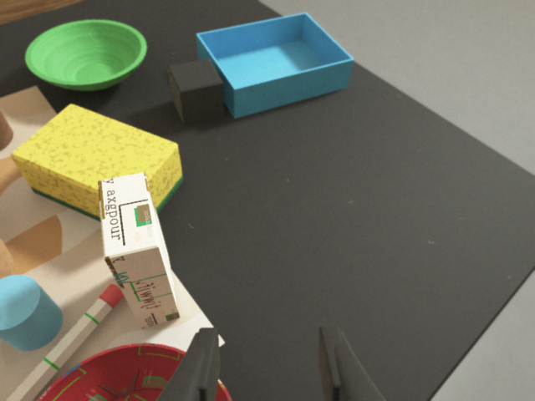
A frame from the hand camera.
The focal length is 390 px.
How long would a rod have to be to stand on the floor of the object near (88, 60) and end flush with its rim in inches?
1
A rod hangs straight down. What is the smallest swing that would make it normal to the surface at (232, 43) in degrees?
90
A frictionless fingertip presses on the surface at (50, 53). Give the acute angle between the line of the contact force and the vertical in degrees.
44
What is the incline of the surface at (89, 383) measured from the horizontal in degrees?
61
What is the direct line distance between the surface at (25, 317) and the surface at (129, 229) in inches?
3
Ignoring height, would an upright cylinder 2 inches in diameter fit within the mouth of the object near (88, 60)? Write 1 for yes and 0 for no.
1
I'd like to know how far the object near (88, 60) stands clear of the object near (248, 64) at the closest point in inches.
2
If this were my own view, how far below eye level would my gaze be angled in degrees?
53
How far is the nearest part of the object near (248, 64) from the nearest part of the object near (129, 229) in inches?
6
